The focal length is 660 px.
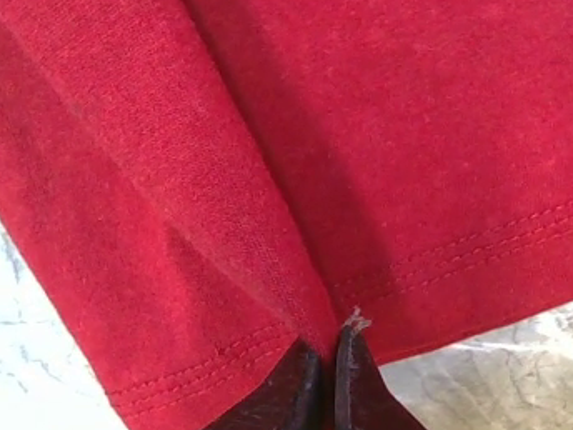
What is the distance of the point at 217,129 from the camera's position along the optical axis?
14.8 cm

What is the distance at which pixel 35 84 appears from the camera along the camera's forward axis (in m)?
0.16

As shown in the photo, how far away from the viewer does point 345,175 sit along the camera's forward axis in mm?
156

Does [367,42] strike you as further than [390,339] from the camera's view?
No

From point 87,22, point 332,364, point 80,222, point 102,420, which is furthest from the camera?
point 102,420

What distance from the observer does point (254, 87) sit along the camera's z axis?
0.15 meters

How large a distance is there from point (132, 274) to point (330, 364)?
0.07 m

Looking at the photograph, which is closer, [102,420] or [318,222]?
[318,222]

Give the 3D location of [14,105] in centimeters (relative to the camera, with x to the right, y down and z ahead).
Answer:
(-6.3, -2.5, 16.2)

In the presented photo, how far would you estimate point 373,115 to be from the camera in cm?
15.1

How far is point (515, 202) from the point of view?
15.5 cm

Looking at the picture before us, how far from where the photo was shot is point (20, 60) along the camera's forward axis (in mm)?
158

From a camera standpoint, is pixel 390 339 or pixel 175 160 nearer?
pixel 175 160

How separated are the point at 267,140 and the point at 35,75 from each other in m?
0.06

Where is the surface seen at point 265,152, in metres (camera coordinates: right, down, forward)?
(-0.005, -0.014, 0.157)

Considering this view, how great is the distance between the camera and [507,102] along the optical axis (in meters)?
0.15

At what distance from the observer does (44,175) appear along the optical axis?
0.17 meters

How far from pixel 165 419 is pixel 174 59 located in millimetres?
95

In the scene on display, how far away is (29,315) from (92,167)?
1.92 inches

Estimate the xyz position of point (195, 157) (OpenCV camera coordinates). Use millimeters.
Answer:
(-19, -12, 147)

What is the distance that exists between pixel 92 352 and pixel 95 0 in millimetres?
89

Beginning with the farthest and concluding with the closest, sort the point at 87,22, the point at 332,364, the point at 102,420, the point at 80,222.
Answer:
the point at 102,420 → the point at 80,222 → the point at 87,22 → the point at 332,364
